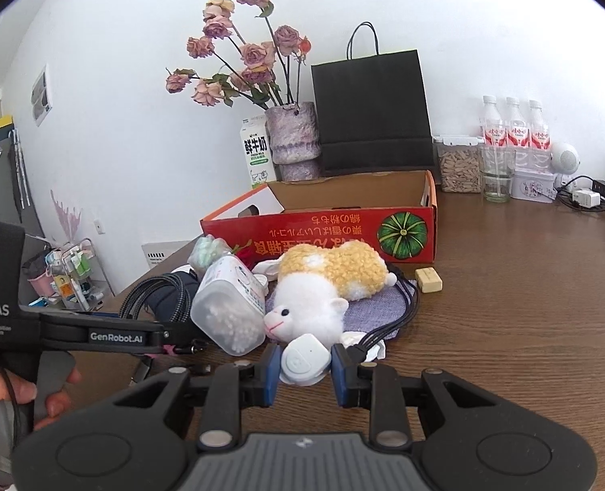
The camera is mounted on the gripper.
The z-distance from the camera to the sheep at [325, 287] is 9.3 in.
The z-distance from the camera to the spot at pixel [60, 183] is 56.1 in.
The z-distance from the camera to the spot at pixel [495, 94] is 21.4 in.
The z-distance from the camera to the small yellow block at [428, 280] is 11.0 in.
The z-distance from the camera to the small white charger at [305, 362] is 4.8 in.
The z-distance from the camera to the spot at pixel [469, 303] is 9.9 in.
